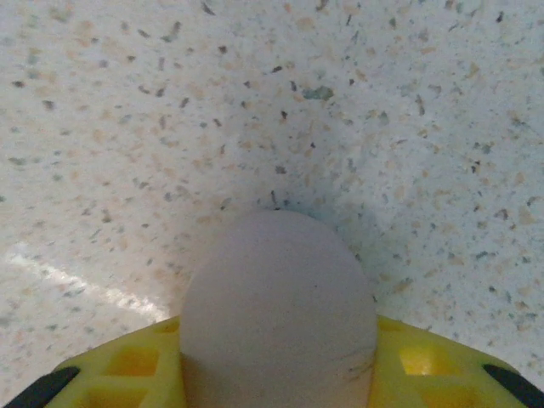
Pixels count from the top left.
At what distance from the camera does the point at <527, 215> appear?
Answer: 9.1 cm
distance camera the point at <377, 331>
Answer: 7.6 cm
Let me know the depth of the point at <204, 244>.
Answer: 9.4 cm
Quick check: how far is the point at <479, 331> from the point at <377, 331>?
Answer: 4.7 cm
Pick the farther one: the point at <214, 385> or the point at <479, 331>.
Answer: the point at <479, 331>
